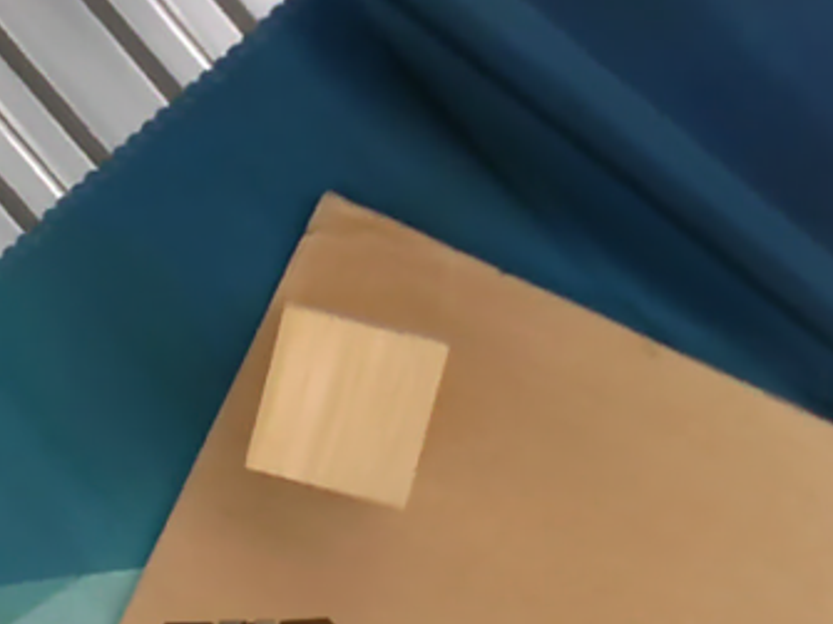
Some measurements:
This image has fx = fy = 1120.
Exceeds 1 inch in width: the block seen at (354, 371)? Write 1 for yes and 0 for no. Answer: 1
